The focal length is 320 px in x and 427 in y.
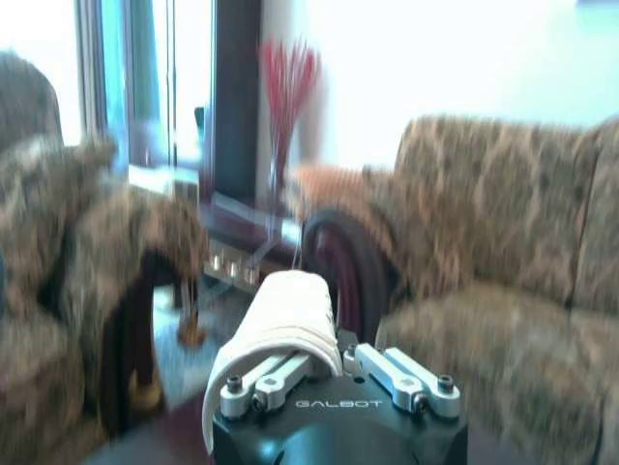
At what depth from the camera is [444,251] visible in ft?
3.760

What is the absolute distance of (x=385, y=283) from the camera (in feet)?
3.379

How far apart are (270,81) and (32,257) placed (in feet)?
4.926

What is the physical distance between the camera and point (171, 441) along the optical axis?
0.409 m

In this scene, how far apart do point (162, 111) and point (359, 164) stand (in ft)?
4.891

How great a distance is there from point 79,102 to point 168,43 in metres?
1.233

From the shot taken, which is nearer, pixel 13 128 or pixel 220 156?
pixel 13 128

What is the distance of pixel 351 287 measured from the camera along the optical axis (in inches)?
40.85

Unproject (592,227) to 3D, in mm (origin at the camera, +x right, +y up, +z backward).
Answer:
(1044, 29, -1172)

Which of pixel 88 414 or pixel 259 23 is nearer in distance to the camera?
pixel 88 414

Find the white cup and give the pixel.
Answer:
[280,324]

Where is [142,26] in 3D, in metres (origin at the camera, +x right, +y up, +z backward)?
(-1.328, 1.227, -2.427)

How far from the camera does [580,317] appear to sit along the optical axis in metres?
1.115

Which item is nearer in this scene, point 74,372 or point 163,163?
point 74,372

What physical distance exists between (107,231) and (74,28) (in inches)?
108.22

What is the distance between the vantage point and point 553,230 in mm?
1221

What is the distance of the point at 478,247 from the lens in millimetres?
1333

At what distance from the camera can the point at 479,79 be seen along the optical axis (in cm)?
159.7
